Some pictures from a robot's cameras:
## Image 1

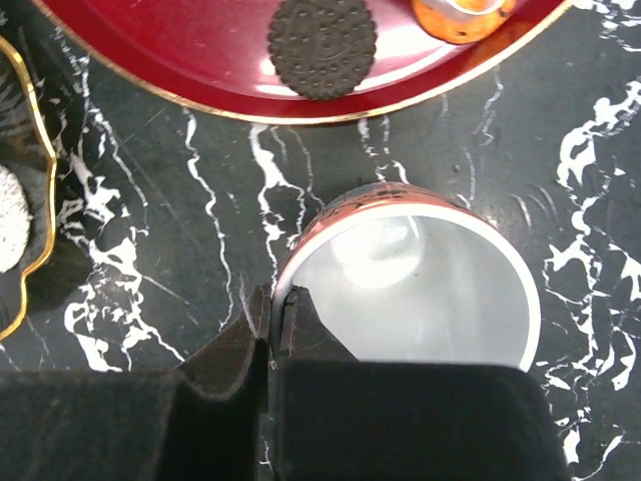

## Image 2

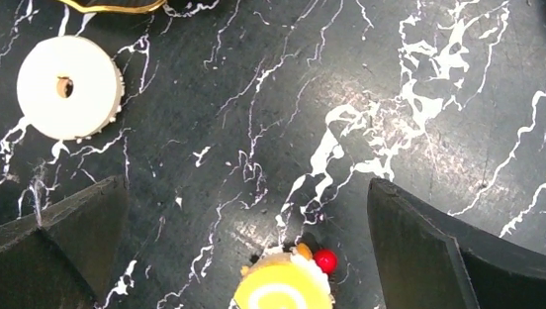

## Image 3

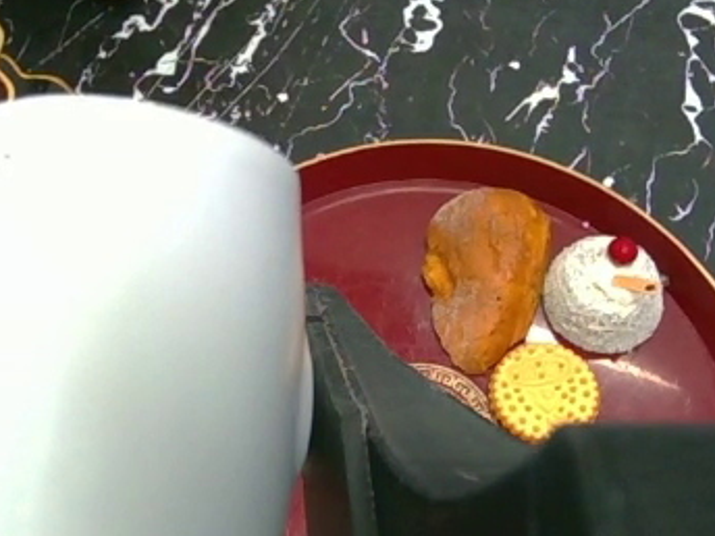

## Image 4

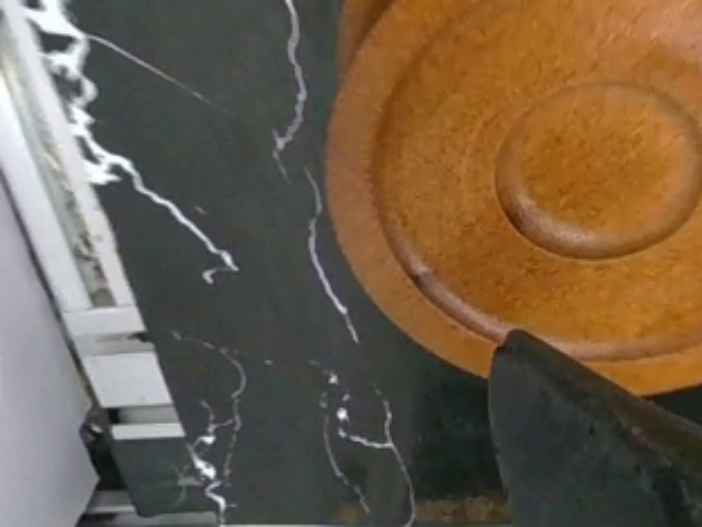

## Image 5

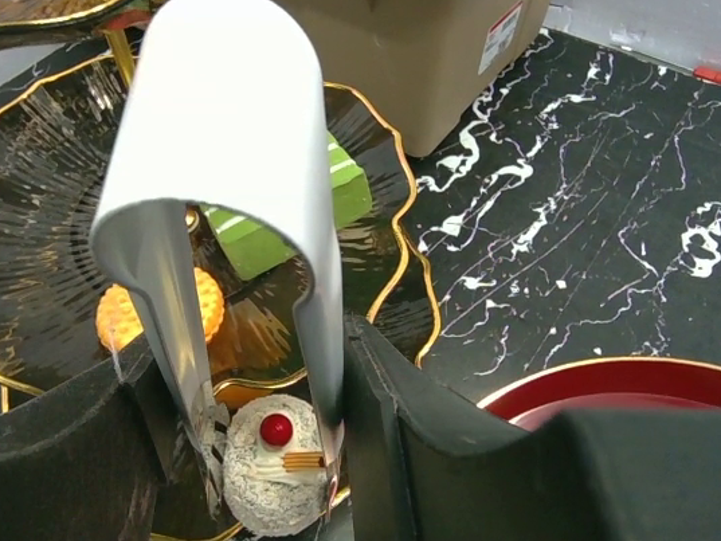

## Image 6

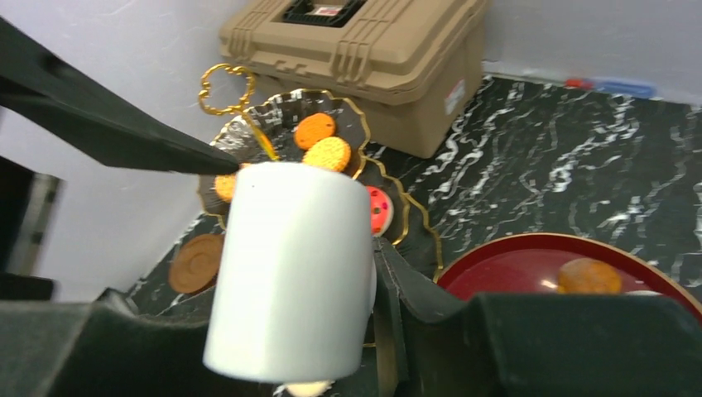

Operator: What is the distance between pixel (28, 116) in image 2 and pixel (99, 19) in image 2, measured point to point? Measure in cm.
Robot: approximately 8.5 cm
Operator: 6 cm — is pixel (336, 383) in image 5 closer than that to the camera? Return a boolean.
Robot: false
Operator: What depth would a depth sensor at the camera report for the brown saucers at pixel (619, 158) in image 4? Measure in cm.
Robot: approximately 19.7 cm
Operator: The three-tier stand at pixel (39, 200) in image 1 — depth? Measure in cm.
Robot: approximately 21.1 cm
